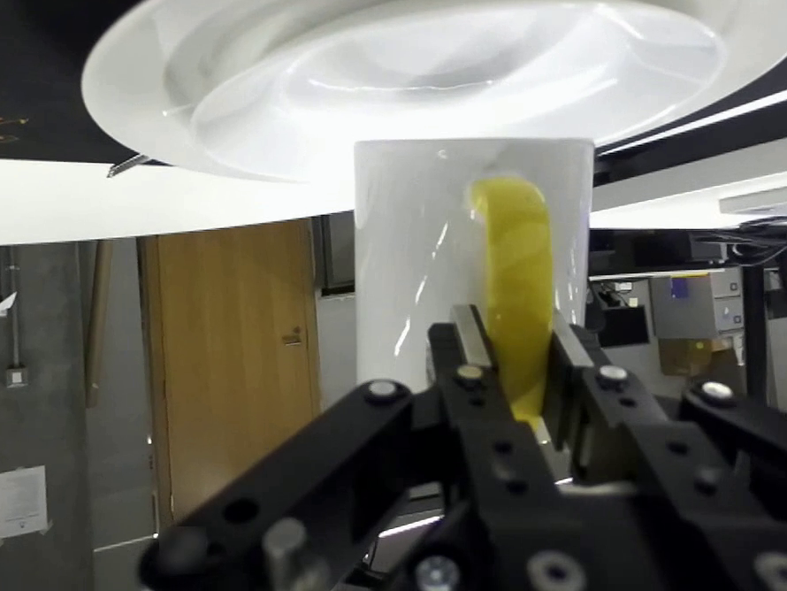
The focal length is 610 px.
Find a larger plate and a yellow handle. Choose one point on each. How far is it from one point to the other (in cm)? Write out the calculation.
Larger plate: pixel (292, 54), depth ≈ 15.3 cm
Yellow handle: pixel (508, 200), depth ≈ 15.2 cm
Difference in the image plane ≈ 6.6 cm
Depth difference = 15.3 - 15.2 = 0.1 cm
Distance = sqrt(difference in the image plane^2 + depth difference^2) = sqrt(6.6^2 + 0.1^2) = 6.6 cm
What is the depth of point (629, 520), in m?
0.09
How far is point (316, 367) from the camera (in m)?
4.05
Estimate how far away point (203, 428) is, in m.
3.62
